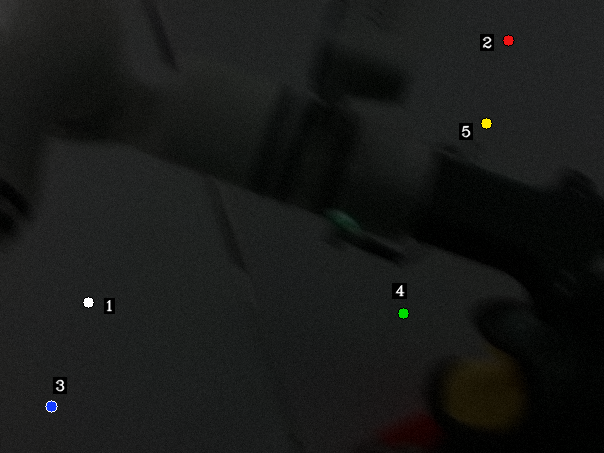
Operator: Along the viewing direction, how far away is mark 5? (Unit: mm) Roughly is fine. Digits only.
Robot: 783
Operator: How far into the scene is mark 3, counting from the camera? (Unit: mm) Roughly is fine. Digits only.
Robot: 690
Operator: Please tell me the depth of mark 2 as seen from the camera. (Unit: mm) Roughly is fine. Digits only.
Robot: 793
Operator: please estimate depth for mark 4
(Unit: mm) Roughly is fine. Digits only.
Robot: 753
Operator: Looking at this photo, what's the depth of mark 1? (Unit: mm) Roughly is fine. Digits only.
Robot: 711
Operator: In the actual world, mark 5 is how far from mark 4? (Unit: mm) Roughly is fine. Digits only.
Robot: 173
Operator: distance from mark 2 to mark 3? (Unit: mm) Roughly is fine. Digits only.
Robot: 461
